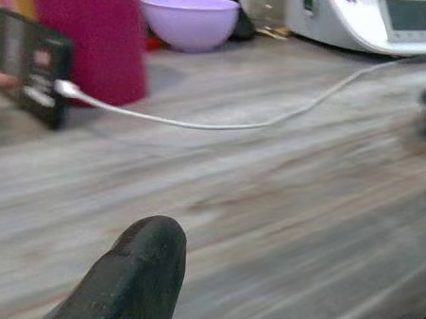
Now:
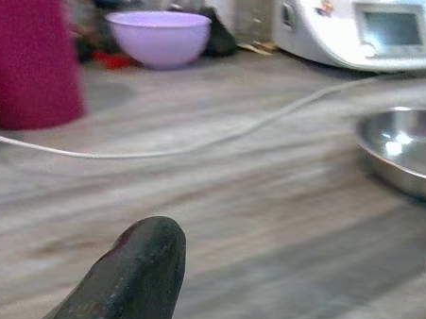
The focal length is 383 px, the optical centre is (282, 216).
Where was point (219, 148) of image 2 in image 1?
[293, 122]
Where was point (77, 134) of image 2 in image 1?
[152, 111]
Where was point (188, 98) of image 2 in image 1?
[236, 79]
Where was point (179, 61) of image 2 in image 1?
[209, 44]
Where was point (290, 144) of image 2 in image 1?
[354, 119]
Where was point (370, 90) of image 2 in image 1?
[396, 72]
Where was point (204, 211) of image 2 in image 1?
[312, 175]
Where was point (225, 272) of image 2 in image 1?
[360, 221]
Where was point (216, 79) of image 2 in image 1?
[251, 62]
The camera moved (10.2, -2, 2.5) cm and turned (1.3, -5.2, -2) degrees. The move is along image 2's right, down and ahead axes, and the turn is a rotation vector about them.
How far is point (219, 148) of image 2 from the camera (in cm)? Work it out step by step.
In image 1: (293, 122)
Lens distortion: small
Corrected for the turn = (293, 122) rotated by (-1.3, 5.2, 2) degrees = (331, 132)
Shift in x = 331 - 219 = 112 px
Pixels from centre = 331 - 282 = 49 px
Depth = (focal length · move right - pixels from centre · move ahead) / shift = (383 · 10.2 - 49 · 2.5) / 112 = (3906.6 - 122.5) / 112 = 3784.1 / 112 = 33.8 cm
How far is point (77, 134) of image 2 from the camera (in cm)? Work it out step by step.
In image 1: (152, 111)
Lens distortion: small
Corrected for the turn = (152, 111) rotated by (-1.3, 5.2, 2) degrees = (194, 119)
Shift in x = 194 - 77 = 117 px
Pixels from centre = 194 - 282 = -88 px
Depth = (focal length · move right - pixels from centre · move ahead) / shift = (383 · 10.2 - (-88) · 2.5) / 117 = (3906.6 - (-220)) / 117 = 4126.6 / 117 = 35.3 cm
